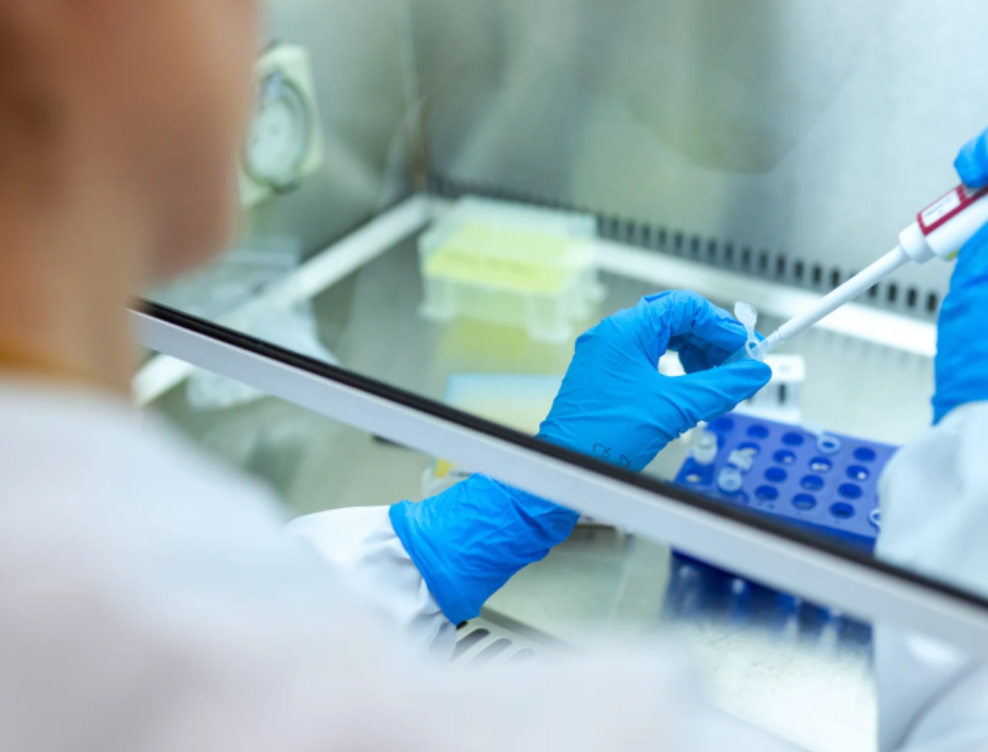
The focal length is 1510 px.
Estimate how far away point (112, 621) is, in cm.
42.8
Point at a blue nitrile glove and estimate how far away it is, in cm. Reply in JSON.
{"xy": [587, 424], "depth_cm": 69.1}
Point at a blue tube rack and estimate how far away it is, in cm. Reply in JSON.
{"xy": [800, 476], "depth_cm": 79.0}
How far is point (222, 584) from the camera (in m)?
0.449
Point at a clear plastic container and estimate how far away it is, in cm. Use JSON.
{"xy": [511, 268], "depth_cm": 104.1}
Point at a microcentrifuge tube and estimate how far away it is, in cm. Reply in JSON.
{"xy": [752, 336], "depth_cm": 74.9}
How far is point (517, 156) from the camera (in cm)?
107.9
